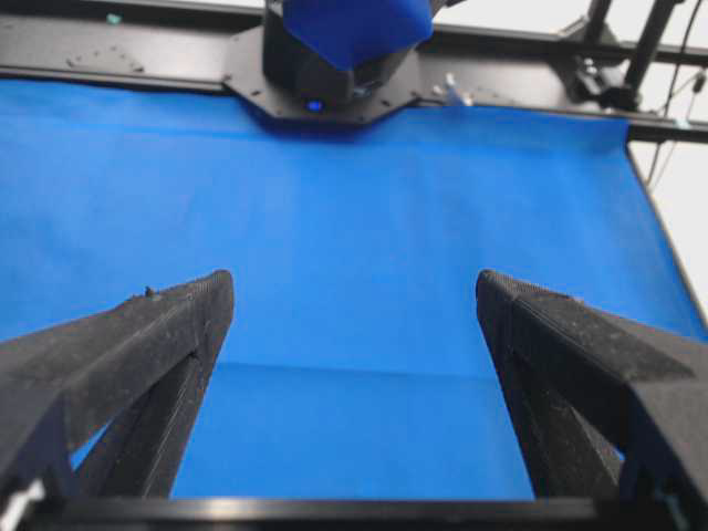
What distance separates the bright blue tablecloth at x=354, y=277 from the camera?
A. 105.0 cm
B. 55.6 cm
B.
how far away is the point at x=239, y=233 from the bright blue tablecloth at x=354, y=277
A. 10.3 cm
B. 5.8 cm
A.
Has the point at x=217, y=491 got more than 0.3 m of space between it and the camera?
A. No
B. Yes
B.
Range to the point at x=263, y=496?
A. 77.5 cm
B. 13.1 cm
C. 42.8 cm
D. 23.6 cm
C.
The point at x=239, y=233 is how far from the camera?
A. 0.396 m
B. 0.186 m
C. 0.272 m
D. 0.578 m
D.
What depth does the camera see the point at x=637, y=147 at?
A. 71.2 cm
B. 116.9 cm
A.
